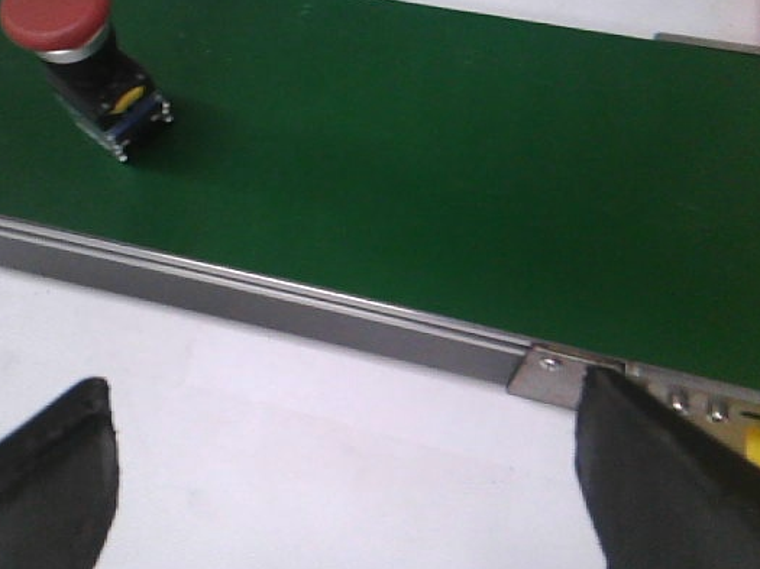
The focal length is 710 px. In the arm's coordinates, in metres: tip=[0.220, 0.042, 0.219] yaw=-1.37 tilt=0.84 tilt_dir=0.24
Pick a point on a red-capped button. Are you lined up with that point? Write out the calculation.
Red-capped button: at (55, 3)
Where the gripper would land if it went straight down: (387, 539)
Gap right in the picture ≈ -0.095 m
Gap up in the picture ≈ 0.145 m
Picture right, in the arm's axes = (cos(yaw), sin(yaw)) = (cos(-1.37), sin(-1.37)) = (0.199, -0.980)
Picture up, in the arm's axes = (-sin(yaw), cos(yaw)) = (0.980, 0.199)
Move = gap right × picture right + gap up × picture up = -0.095 × (0.199, -0.980) + 0.145 × (0.980, 0.199) = (0.123, 0.122) m
Target = tip + move = (0.220, 0.042) + (0.123, 0.122) = (0.343, 0.164) m
Distance to move = √(0.123² + 0.122²) = 0.173 m
Lined up (within 0.02 m)? 0.173 ≥ 0.02, so no
